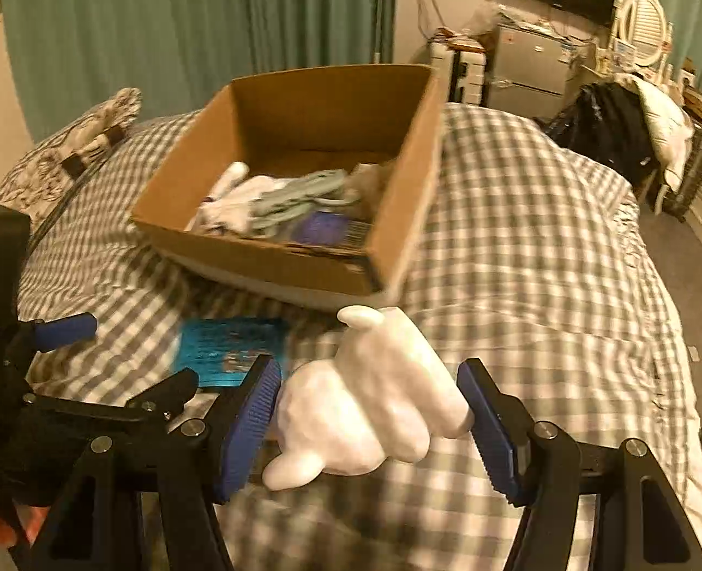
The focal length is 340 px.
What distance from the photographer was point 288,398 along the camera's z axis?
10.6 centimetres

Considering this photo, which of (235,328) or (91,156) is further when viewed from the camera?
(91,156)

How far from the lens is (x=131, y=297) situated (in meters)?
0.252

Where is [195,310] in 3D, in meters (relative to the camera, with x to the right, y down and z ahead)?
(-0.144, 0.024, 0.288)

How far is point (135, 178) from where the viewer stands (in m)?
0.345

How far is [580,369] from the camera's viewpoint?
0.530 feet

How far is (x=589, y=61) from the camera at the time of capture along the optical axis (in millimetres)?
1217

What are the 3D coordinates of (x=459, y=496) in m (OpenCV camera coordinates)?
(0.048, 0.099, 0.128)

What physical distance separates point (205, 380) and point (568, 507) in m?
0.245

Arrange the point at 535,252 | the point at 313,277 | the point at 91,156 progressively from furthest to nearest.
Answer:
the point at 91,156 → the point at 535,252 → the point at 313,277

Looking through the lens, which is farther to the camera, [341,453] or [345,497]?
[345,497]

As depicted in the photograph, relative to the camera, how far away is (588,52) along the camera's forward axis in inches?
47.38

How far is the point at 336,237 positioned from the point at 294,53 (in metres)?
2.136

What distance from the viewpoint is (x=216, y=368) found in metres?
0.242

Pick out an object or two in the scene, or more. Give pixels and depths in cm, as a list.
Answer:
- cardboard box (283, 257): 19.7 cm

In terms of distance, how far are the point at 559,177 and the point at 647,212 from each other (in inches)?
81.94

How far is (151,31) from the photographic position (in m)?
0.902
